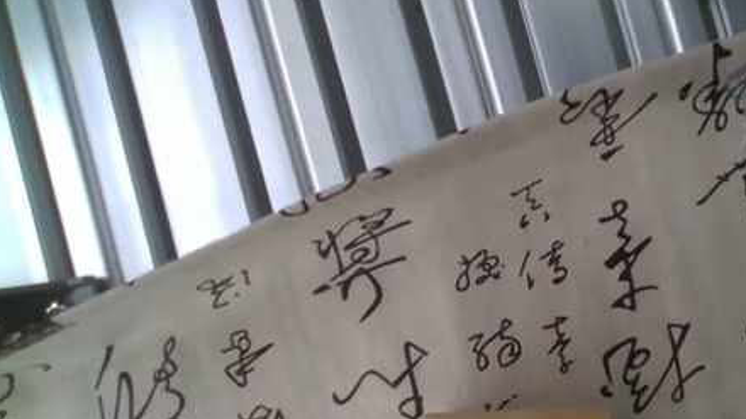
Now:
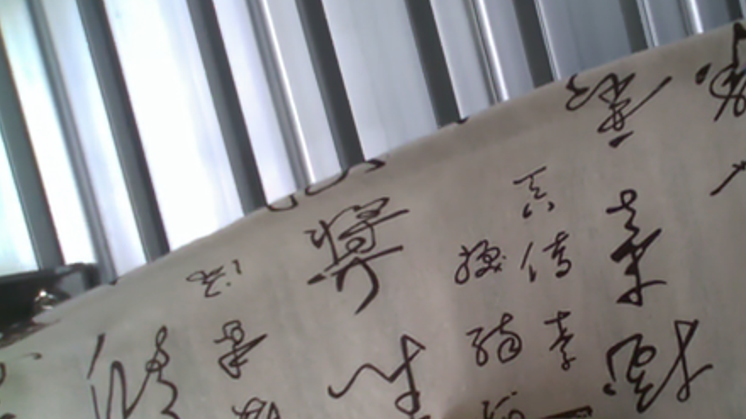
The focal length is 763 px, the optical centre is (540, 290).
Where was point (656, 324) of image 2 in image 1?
[650, 328]
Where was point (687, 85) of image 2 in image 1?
[671, 101]
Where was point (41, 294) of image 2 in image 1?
[53, 305]
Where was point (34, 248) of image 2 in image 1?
[46, 261]
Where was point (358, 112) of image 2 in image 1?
[362, 131]
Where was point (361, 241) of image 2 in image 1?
[366, 252]
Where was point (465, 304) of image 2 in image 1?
[466, 311]
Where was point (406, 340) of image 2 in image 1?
[409, 346]
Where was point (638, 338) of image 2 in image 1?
[632, 341]
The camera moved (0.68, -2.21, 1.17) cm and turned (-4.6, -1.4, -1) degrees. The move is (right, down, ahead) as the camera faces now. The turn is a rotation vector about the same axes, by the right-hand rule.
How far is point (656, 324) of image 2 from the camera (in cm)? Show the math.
In image 1: (650, 328)
Lens distortion: small
With the camera's turn undone = (650, 328) rotated by (4.6, 1.4, 1) degrees = (669, 269)
Parallax in y = 269 - 324 = -55 px
Pixels from centre = 269 - 290 = -21 px
Depth = (focal length * move down - pixels from centre * move ahead) / parallax = (763 * (-2.21) - (-21) * 1.17) / (-55) = (-1686.23 - (-24.57)) / (-55) = -1661.66 / (-55) = 30.2 cm
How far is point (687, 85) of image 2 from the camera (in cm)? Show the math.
In image 1: (671, 101)
Lens distortion: small
With the camera's turn undone = (671, 101) rotated by (4.6, 1.4, 1) degrees = (698, 36)
Parallax in y = 36 - 85 = -49 px
Pixels from centre = 36 - 290 = -254 px
Depth = (focal length * move down - pixels from centre * move ahead) / parallax = (763 * (-2.21) - (-254) * 1.17) / (-49) = (-1686.23 - (-297.18)) / (-49) = -1389.05 / (-49) = 28.3 cm
